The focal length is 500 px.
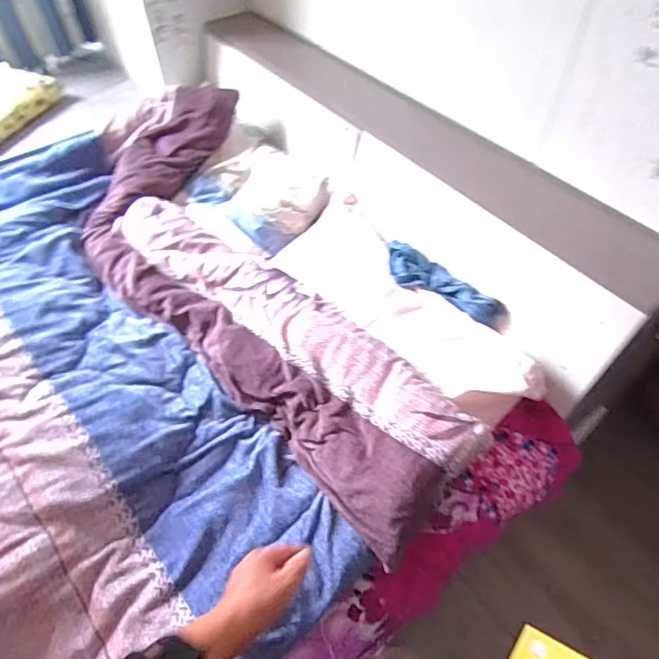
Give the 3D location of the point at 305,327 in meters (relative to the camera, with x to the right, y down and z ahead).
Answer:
(-0.048, -0.004, 1.020)

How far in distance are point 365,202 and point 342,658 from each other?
38.60 inches

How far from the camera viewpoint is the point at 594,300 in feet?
2.91

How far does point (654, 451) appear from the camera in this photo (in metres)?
1.39

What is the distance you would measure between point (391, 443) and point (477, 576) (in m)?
0.68

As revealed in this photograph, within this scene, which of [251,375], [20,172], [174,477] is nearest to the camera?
[174,477]

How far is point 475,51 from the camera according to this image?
106.6 centimetres

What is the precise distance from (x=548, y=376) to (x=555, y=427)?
11.2cm

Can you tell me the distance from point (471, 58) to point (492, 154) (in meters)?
0.22

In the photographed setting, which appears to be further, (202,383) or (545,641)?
(202,383)

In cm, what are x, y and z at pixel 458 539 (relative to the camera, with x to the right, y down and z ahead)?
(24.1, 39.1, 94.0)

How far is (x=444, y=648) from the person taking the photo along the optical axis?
120.8cm

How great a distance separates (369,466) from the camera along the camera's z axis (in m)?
0.86

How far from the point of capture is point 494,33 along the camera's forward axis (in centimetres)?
100.4

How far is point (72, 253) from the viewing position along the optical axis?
128.3cm

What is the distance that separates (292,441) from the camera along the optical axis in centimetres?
99.2

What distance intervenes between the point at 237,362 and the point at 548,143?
767 millimetres

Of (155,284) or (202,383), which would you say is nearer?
(202,383)

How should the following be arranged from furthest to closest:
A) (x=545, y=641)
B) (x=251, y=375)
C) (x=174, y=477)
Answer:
(x=251, y=375) → (x=174, y=477) → (x=545, y=641)

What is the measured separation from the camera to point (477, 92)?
1.11 m

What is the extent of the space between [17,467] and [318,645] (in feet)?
1.93

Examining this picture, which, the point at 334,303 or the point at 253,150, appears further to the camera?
the point at 253,150

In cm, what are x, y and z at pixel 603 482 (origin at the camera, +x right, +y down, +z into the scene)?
(75.9, 42.2, 139.6)
